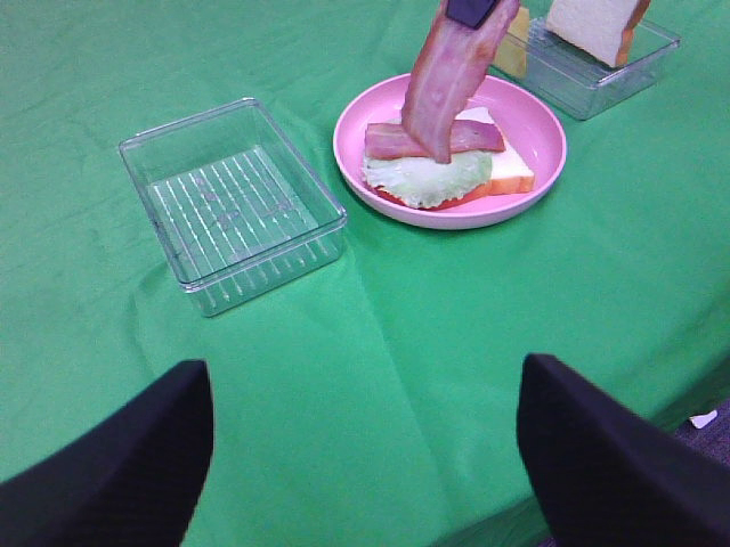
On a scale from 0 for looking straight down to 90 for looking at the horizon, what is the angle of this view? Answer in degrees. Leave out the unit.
38
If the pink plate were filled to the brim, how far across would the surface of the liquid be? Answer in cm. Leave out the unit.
20.0
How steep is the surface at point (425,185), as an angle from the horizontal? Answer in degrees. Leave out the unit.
7
